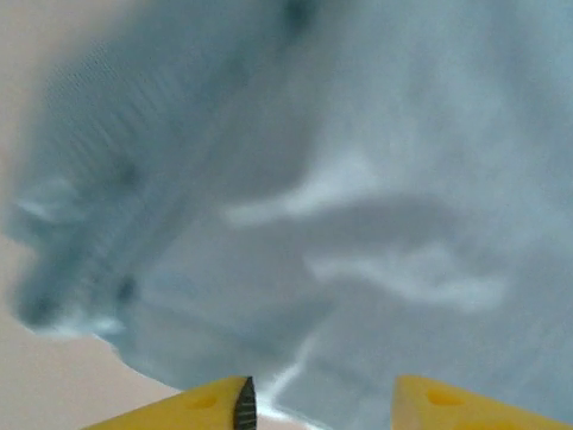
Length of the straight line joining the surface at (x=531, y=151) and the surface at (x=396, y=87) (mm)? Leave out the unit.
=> 50
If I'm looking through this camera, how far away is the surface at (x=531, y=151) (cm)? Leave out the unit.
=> 14.5
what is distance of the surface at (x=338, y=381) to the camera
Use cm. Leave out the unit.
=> 17.7
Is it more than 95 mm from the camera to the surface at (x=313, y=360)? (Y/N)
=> Y
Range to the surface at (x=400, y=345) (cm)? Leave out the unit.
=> 17.2
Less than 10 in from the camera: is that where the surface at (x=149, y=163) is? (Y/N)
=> Y
